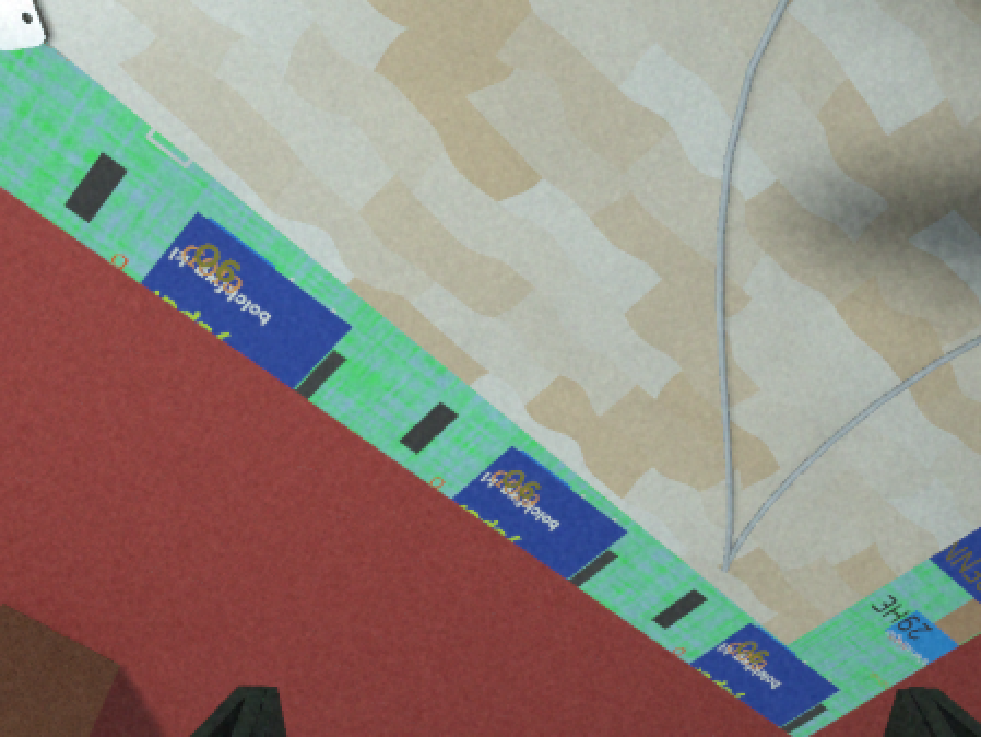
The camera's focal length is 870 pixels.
The side offset from the fingertips to pixel (374, 57) works out to 5.9 centimetres left.
To touch pixel (84, 27), the robot must shift its gripper 16.5 centimetres left, 4.7 centimetres up and 25.1 centimetres forward.
In the wrist view, the vertical jog that puts the tool tip in line with pixel (374, 57) is 3.6 centimetres up.
